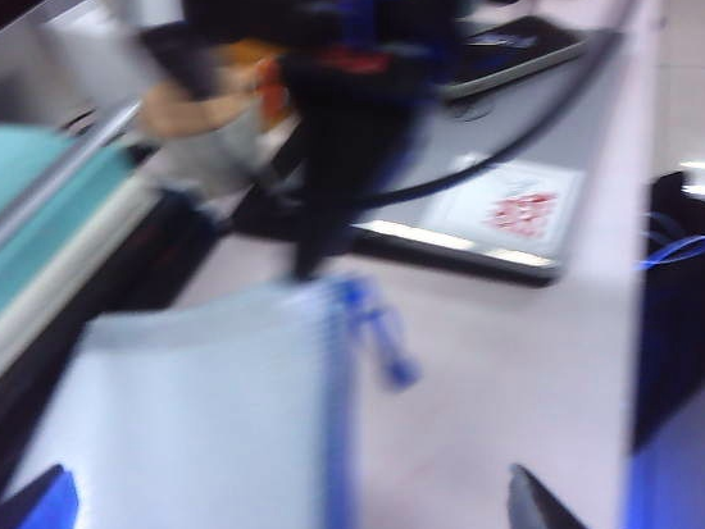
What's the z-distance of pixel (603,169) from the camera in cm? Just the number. 46.6
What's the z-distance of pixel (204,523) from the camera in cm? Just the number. 30.2
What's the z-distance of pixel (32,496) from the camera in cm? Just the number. 8.4
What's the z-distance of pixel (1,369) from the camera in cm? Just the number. 34.9
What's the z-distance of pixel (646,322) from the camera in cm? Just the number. 81.0
